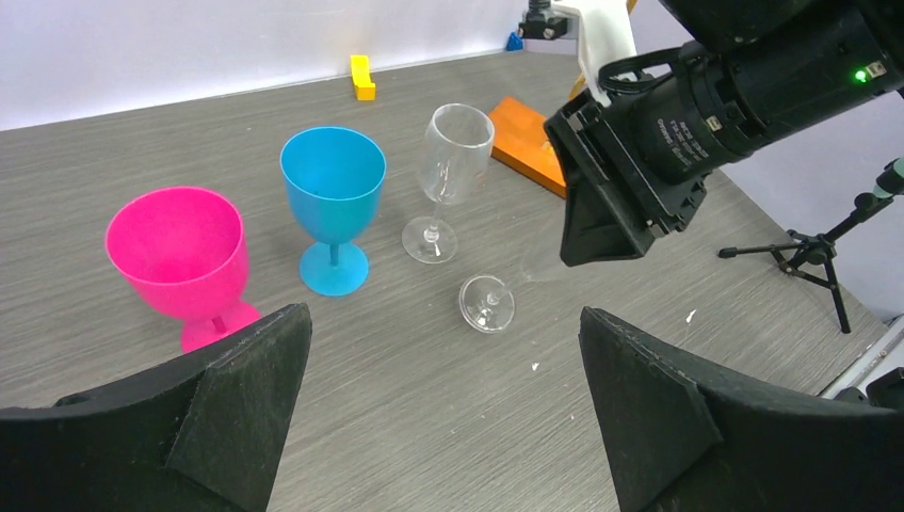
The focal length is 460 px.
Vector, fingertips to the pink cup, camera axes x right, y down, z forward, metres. (-0.218, -0.024, 0.219)
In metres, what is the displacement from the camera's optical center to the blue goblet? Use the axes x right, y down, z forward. (-0.110, -0.089, 0.419)
